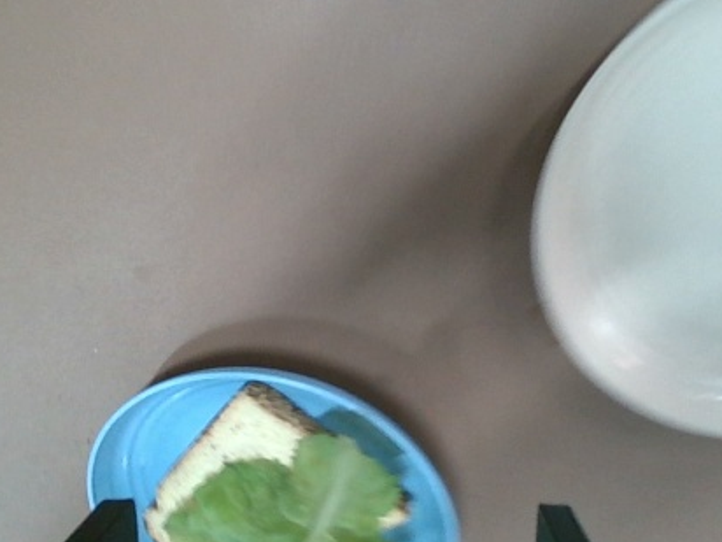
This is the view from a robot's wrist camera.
- the surface at (x=403, y=495) → the surface at (x=509, y=451) length: 6 cm
- the surface at (x=661, y=272) range from camera: 28 cm
- further back: the surface at (x=519, y=269) or the surface at (x=403, y=495): the surface at (x=403, y=495)
- the surface at (x=419, y=432) observed depth: 35 cm
- lens-to-surface at (x=134, y=537) distance: 15 cm
- distance camera to the surface at (x=509, y=451): 34 cm
- camera-to-surface at (x=321, y=279) distance: 32 cm
